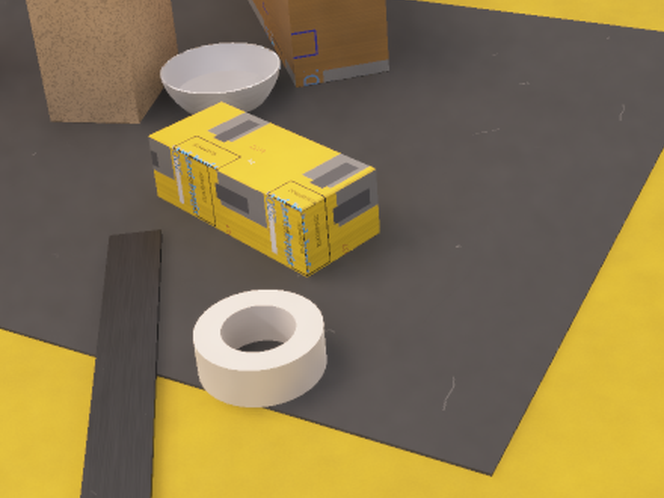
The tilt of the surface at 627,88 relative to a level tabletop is 0°.
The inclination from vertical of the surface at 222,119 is 90°.
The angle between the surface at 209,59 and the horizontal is 67°.
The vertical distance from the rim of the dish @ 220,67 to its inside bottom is 16 millimetres.
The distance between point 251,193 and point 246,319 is 74 millimetres.
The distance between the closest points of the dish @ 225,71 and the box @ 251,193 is 44 millimetres.
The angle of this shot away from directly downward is 56°.
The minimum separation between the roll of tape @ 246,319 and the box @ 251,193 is 36 millimetres.
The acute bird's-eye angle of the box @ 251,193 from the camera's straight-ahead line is 42°.
